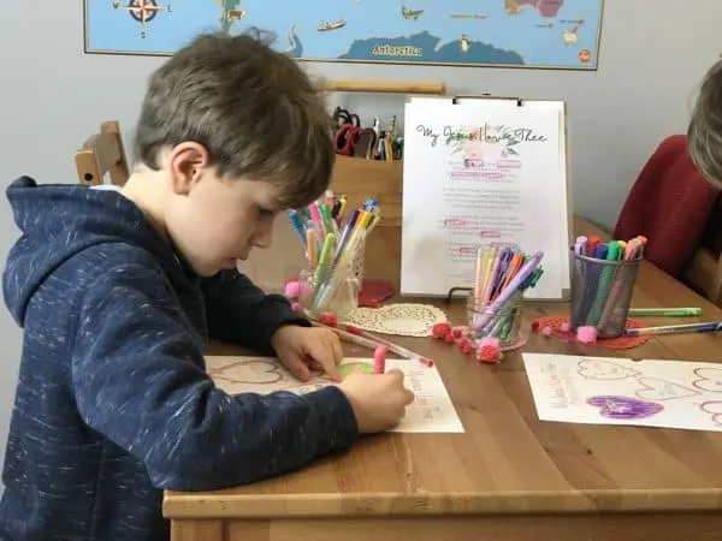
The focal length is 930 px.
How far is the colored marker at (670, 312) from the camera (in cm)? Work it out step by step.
Edges: (628, 312), (702, 312)
True size across the line of sight ~ 10.4 cm
Size in the image = 702 - 628 = 74 px
Distance from the camera = focal length * true size / size in the image = 930 * 10.4 / 74 = 130.7 cm
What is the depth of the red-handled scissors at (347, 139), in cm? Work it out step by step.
Edges: (350, 123), (340, 155)
True size across the line of sight ~ 6.2 cm
Size in the image = sqrt((350 - 340)**2 + (155 - 123)**2) = 34 px
Distance from the camera = focal length * true size / size in the image = 930 * 6.2 / 34 = 169.6 cm
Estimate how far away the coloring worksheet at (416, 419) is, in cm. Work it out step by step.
Edges: (216, 385), (449, 395)
True size across the line of sight ~ 25.6 cm
Size in the image = sqrt((449 - 216)**2 + (395 - 385)**2) = 233 px
Distance from the camera = focal length * true size / size in the image = 930 * 25.6 / 233 = 102.2 cm
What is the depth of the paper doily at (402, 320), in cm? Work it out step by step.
Edges: (350, 314), (446, 320)
True size across the line of sight ~ 13.0 cm
Size in the image = sqrt((446 - 350)**2 + (320 - 314)**2) = 96 px
Distance from the camera = focal length * true size / size in the image = 930 * 13.0 / 96 = 125.9 cm
